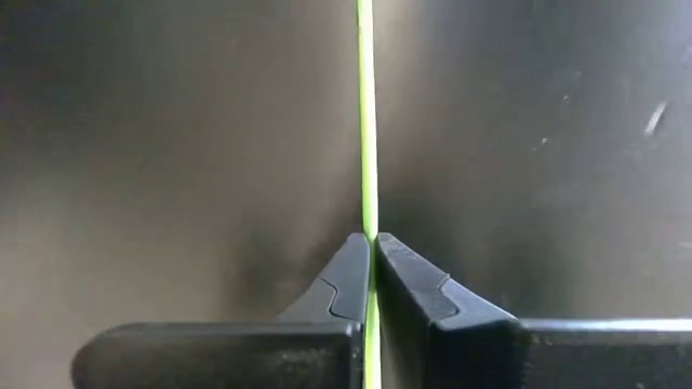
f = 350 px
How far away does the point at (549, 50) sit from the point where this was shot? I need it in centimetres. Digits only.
12.0
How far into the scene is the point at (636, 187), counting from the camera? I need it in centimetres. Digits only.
11.4
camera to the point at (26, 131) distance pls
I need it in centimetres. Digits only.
13.5
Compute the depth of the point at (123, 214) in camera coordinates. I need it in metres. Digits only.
0.129
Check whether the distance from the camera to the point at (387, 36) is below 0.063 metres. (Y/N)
N
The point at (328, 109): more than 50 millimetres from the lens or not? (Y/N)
Y
